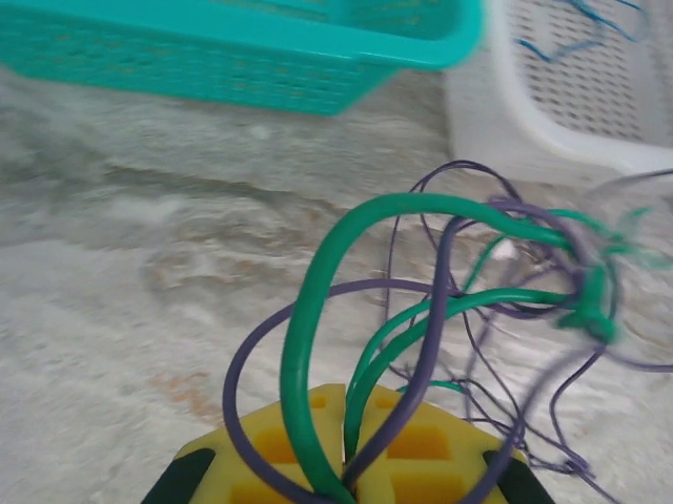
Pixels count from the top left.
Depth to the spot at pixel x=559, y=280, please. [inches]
around 11.3 inches
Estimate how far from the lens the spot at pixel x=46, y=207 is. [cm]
around 21.1 centimeters
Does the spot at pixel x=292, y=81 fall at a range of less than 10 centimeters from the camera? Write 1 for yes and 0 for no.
0
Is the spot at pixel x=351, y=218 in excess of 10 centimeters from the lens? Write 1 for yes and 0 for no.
0
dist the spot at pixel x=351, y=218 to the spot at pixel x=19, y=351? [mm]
around 208 millimeters
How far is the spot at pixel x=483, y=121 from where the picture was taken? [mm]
around 227 millimeters
